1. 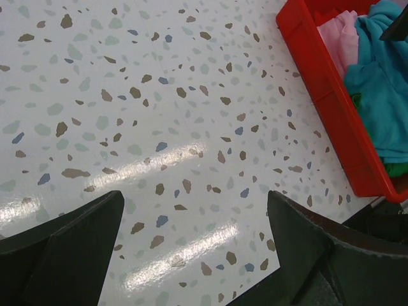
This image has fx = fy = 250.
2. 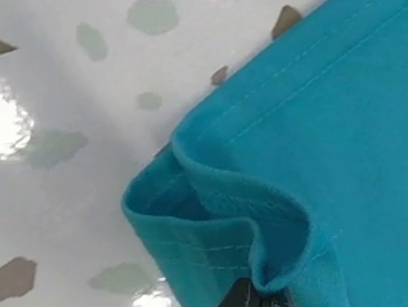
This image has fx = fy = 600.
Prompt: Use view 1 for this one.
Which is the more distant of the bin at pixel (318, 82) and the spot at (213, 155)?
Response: The bin at pixel (318, 82).

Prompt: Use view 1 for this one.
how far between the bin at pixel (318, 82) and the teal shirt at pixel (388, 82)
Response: 0.114m.

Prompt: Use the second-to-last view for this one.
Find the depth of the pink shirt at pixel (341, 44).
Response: 0.435m.

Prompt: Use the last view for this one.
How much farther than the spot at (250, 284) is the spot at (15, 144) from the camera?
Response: 0.057m.

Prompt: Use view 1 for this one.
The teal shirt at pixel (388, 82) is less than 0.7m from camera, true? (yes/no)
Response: Yes.

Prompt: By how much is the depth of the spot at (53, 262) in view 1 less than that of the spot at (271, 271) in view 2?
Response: 0.068m.

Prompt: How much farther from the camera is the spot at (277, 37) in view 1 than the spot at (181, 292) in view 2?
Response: 0.324m.

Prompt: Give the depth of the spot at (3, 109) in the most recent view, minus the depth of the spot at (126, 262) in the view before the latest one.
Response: -0.109m.

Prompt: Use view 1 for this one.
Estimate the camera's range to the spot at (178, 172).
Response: 0.355m.

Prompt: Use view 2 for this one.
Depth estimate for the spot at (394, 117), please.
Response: 0.195m.

